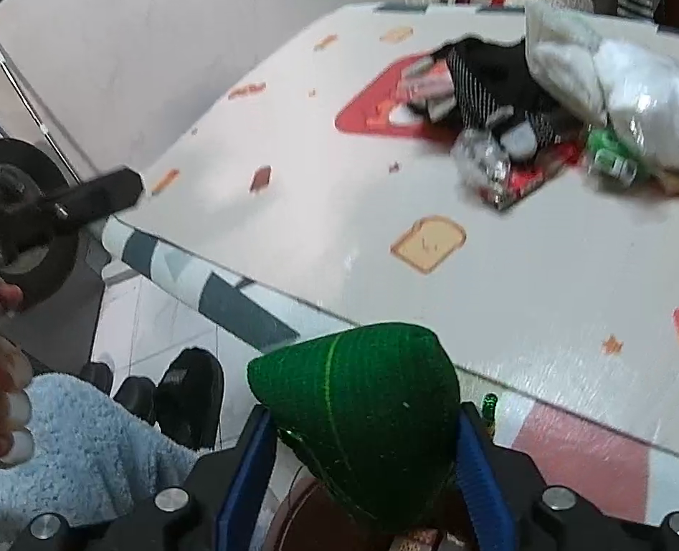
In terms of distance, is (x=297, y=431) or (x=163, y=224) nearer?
(x=297, y=431)

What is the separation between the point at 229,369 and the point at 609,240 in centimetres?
86.5

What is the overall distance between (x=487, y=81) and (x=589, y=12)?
0.488 meters

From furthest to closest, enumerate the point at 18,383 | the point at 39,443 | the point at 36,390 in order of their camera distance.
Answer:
the point at 36,390 > the point at 39,443 > the point at 18,383

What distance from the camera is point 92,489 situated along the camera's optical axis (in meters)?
0.312

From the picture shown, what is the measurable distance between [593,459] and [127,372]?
46.08 inches

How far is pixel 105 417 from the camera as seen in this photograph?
1.298 feet

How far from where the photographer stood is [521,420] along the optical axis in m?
0.205

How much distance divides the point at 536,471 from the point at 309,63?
0.615m

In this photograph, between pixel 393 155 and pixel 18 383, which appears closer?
pixel 18 383

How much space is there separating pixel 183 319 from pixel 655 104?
1125mm

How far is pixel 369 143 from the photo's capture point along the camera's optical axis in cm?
40.1

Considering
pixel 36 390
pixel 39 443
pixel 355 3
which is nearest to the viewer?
pixel 39 443

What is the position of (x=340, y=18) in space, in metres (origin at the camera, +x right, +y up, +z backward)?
(-0.005, 0.445, -0.672)

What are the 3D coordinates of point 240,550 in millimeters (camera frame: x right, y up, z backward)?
(-21, -54, -74)

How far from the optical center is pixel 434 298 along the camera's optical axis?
26.9 centimetres

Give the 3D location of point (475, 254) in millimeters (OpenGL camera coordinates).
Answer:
(87, 15, -277)

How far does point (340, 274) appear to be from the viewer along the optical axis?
31.1cm

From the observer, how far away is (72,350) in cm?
115.8

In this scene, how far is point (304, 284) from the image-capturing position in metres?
0.319

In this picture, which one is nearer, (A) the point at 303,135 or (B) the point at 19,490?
(B) the point at 19,490

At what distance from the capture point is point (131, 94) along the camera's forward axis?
44.93 inches

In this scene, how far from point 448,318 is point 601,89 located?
0.655 ft
